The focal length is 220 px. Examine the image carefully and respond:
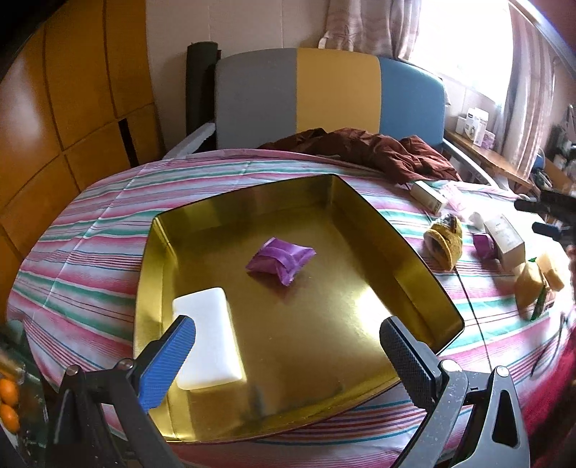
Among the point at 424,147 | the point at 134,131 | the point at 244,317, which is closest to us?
the point at 244,317

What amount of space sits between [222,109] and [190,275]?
912mm

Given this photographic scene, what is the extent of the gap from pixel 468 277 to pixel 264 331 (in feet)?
0.964

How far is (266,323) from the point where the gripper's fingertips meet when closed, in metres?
0.093

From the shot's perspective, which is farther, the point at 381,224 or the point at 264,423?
the point at 381,224

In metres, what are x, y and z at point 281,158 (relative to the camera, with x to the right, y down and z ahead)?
(-0.012, -0.219, 0.484)

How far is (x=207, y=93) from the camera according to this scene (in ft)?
2.727

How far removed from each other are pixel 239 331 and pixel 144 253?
0.138m

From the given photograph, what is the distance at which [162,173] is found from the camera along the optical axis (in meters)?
0.480

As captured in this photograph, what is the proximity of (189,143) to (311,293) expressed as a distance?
2.404 feet

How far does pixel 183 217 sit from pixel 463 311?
1.290ft

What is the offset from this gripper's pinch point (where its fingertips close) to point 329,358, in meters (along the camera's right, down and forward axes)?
(0.040, 0.065, 0.057)

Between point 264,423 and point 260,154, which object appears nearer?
point 264,423

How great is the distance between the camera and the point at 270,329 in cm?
20.9

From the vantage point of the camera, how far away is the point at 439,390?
5.3 centimetres

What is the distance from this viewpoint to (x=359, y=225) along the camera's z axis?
292mm

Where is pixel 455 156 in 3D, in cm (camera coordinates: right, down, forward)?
(79.5, -45.2, 74.6)

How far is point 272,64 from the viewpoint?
2.333ft

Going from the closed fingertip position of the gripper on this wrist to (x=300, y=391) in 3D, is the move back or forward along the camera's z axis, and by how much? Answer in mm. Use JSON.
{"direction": "forward", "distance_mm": 36}

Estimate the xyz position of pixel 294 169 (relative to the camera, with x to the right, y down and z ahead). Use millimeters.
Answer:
(16, -173, 441)

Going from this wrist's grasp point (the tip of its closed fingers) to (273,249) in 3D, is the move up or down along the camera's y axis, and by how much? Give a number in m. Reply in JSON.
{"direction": "up", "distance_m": 0.038}

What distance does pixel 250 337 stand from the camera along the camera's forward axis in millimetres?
203

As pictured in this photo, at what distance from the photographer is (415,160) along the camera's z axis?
1.373 ft

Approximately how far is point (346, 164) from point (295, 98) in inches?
23.15

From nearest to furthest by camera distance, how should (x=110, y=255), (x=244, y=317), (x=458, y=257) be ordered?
(x=244, y=317), (x=458, y=257), (x=110, y=255)

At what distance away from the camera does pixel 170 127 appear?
43.81 inches

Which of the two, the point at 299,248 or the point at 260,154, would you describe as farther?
the point at 260,154
